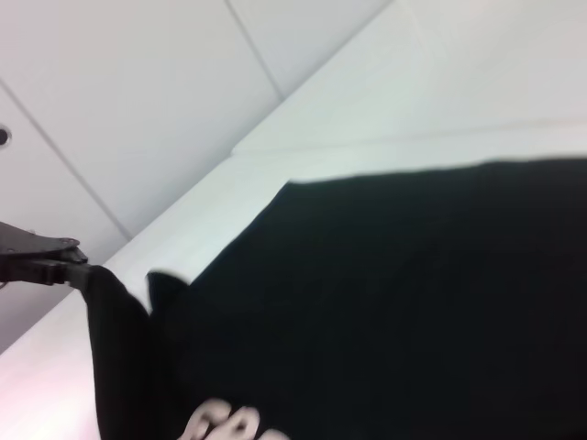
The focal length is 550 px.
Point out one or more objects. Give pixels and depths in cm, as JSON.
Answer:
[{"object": "shirt", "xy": [412, 294], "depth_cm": 42.3}]

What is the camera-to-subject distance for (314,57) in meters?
1.120

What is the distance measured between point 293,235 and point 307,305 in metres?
0.125

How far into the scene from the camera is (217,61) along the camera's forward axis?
1.005 metres

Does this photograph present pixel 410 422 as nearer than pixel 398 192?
Yes

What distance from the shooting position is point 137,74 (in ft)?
3.058

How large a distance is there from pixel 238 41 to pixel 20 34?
362 millimetres

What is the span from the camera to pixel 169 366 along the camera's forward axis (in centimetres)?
51.4

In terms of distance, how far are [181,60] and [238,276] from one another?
0.529 meters

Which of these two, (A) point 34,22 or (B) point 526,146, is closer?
(B) point 526,146

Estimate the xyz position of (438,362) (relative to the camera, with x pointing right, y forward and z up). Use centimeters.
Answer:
(9.0, 35.9, -9.1)

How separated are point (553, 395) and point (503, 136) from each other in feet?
0.996

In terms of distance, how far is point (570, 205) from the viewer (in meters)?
0.410

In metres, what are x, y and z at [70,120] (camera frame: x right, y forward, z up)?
(-0.362, 0.887, 0.160)

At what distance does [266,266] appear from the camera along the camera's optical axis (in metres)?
0.573

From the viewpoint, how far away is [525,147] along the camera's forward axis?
504mm

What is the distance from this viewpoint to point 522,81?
0.609 meters

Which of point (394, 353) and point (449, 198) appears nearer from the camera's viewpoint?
point (394, 353)
